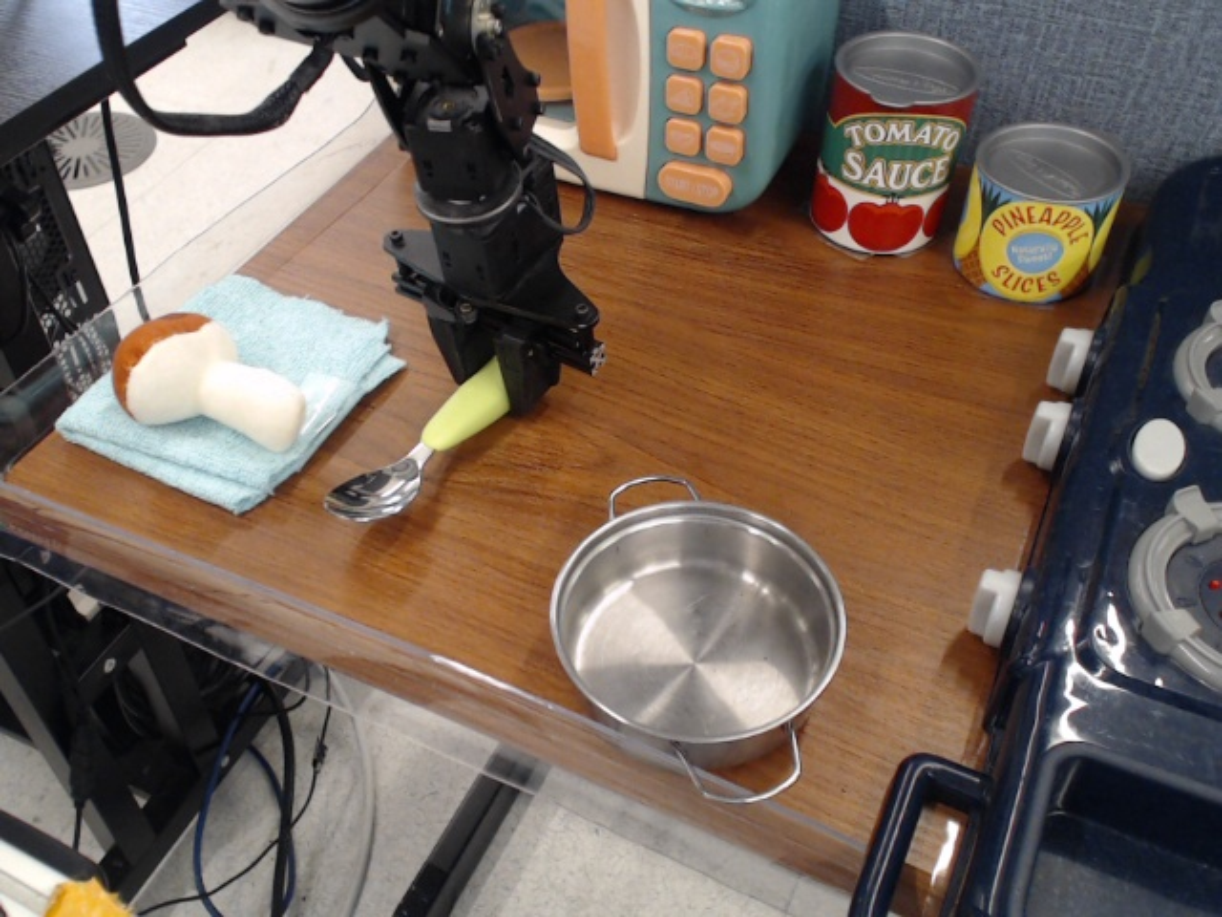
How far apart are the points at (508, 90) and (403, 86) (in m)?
0.038
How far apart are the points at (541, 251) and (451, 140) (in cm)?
7.4
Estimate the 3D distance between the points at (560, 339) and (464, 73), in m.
0.123
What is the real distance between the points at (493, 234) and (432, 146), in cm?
4.1
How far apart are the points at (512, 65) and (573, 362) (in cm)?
11.8
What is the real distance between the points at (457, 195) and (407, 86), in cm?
4.1
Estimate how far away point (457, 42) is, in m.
0.347
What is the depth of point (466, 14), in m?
0.351
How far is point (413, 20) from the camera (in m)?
0.329
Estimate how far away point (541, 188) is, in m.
0.439
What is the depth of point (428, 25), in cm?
33.3
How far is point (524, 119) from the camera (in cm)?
40.7
